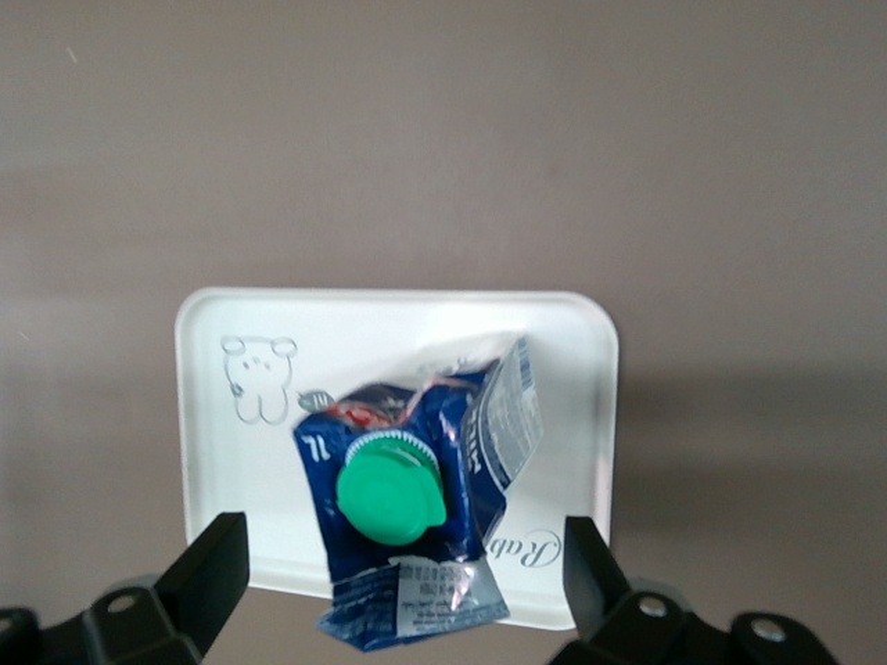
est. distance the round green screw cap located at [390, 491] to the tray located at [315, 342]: 9 inches.
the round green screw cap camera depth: 7 inches.
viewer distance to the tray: 15 inches.
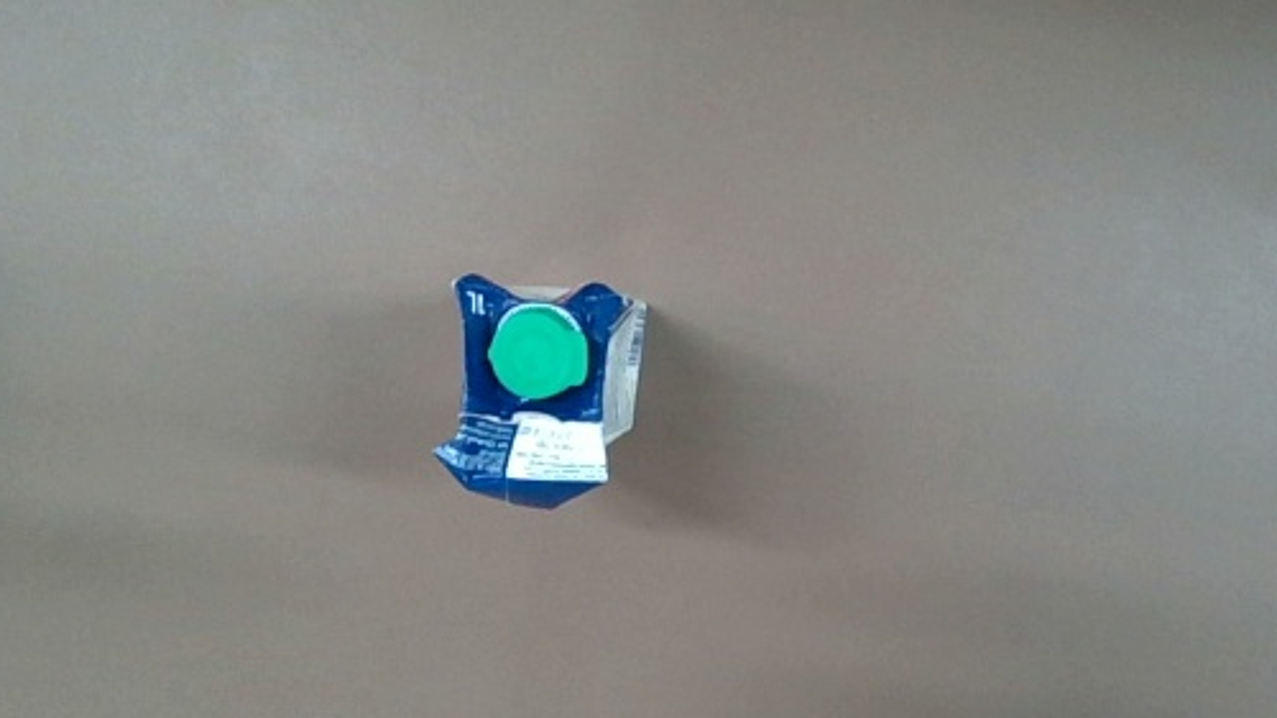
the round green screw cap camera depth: 14 inches.
